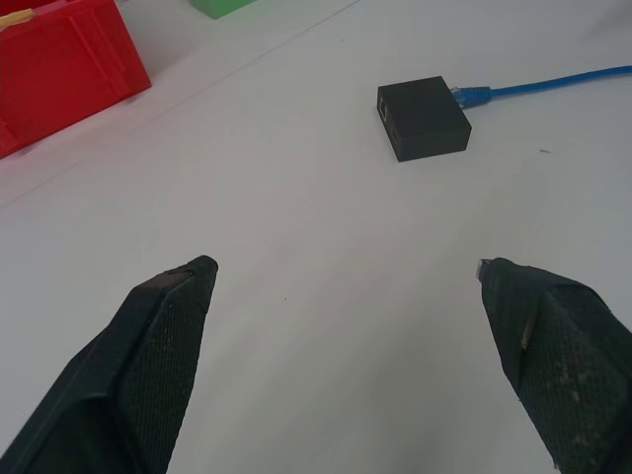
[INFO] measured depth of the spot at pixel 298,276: 0.205 meters
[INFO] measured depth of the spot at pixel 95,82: 0.305 meters
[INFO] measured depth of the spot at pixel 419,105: 0.246 meters
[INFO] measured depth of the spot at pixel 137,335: 0.063 meters
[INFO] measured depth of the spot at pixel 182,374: 0.077 meters
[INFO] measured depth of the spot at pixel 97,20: 0.272 meters
